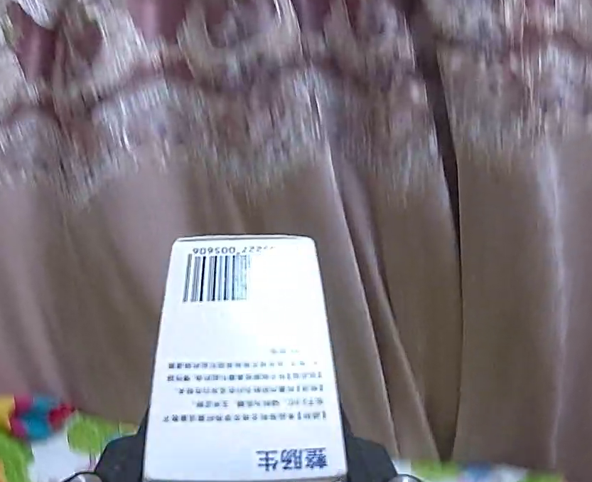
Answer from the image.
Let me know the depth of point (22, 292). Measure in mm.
Roughly 674 millimeters.
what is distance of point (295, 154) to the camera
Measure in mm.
Roughly 577 millimeters.
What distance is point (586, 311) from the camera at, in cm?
Roughly 49.8 centimeters.
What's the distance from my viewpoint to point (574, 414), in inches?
Roughly 19.6 inches.
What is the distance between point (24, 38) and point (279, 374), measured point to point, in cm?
Roughly 92.1 centimeters.
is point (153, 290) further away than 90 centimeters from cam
No.
